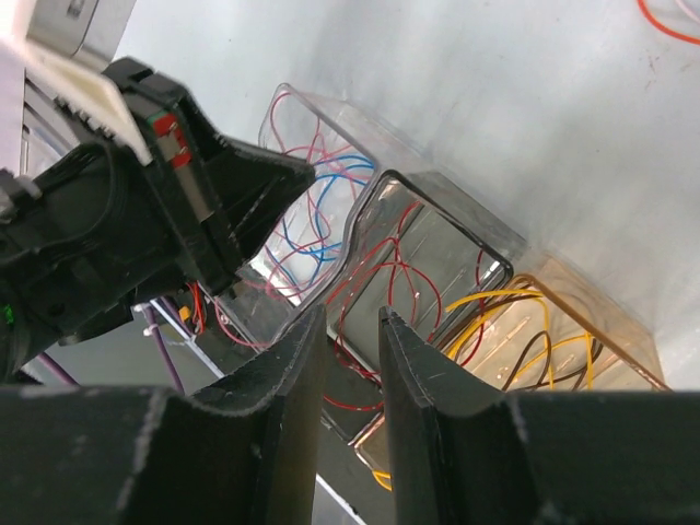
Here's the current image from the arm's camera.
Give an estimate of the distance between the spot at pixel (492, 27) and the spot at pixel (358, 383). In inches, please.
9.6
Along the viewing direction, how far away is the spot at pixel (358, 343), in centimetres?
33.0
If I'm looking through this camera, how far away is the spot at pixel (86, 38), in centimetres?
12.9
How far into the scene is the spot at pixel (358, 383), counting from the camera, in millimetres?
315
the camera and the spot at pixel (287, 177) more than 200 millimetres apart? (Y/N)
Y
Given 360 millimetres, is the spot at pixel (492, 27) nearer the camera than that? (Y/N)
Y
